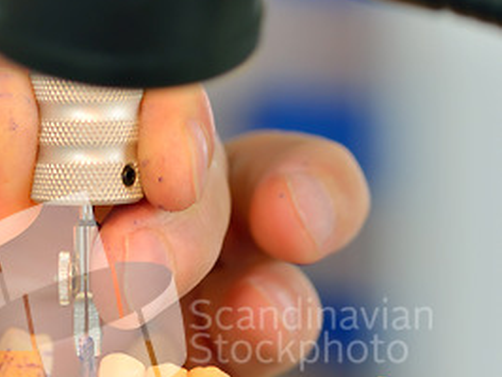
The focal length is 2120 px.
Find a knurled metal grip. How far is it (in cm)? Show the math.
Position in the image: (85, 144)
Endpoints: (74, 81), (97, 204)
Size in pixels = √((97 - 74)² + (204 - 81)²) = 125 px
True size ≈ 1.7 cm
Depth = focal length · true size / size in pixels = 2120 · 1.7 / 125 = 28.8 cm
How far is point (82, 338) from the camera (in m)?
0.30
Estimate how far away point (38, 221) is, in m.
0.31
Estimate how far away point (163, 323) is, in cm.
32.2
